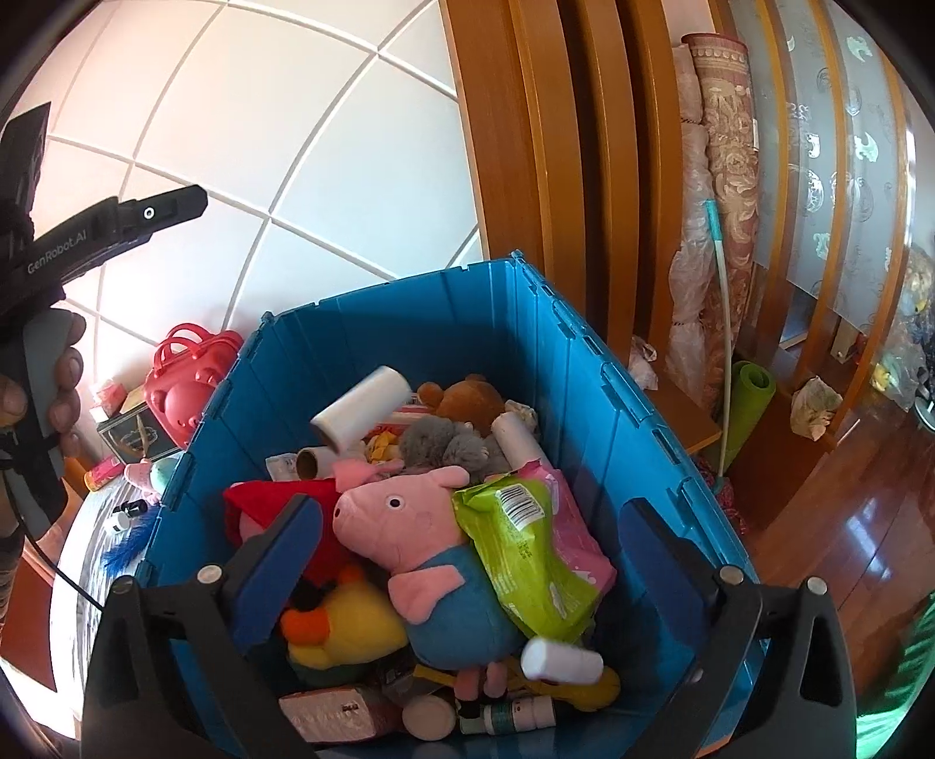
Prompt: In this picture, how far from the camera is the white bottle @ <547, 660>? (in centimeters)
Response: 18.6

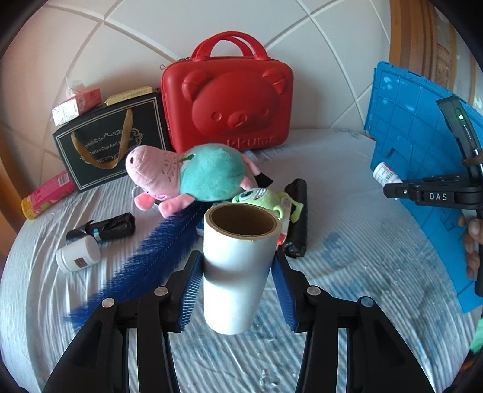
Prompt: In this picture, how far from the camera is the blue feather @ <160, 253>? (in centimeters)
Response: 23.7

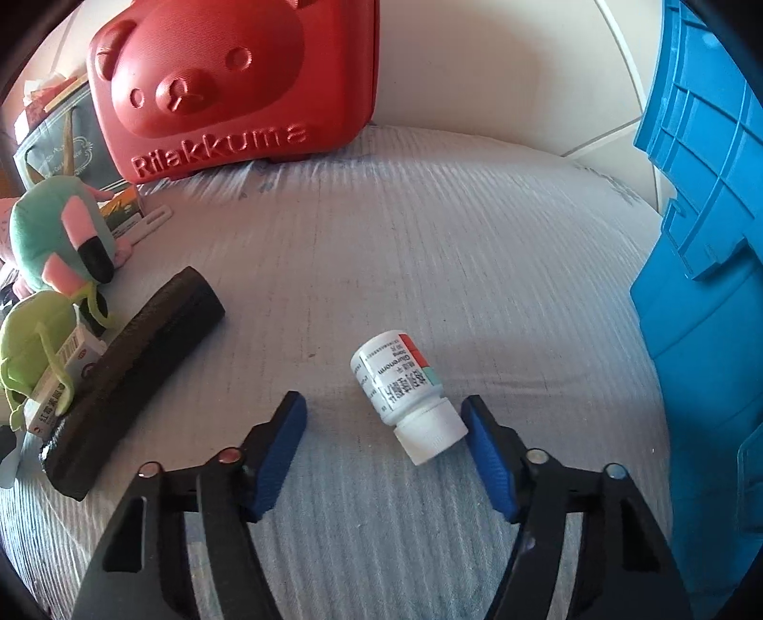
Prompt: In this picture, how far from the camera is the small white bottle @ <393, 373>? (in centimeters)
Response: 10.8

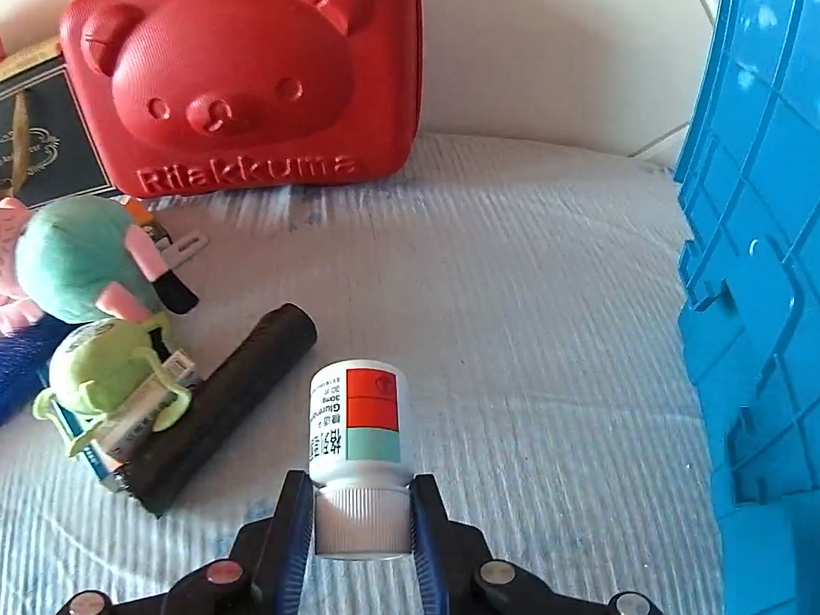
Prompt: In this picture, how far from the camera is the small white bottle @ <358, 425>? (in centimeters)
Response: 11.2

